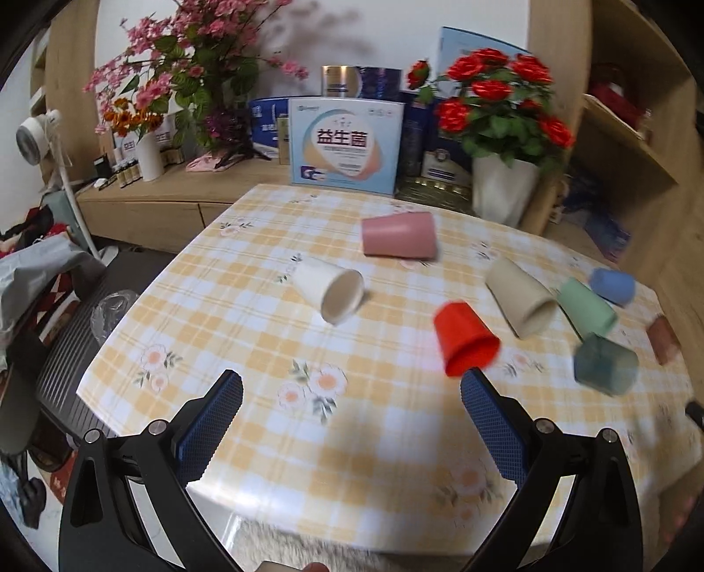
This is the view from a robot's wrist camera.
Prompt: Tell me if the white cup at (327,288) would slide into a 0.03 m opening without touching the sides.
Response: Nope

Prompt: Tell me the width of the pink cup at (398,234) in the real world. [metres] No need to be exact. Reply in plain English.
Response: I'd estimate 0.07 m.

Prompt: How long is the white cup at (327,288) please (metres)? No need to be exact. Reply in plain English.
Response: Around 0.09 m long.

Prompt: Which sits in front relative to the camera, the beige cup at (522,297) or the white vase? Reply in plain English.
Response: the beige cup

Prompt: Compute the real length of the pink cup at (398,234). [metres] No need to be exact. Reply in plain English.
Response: Around 0.11 m long.

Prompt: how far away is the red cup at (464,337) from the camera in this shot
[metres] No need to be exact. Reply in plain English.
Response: Its depth is about 0.24 m.

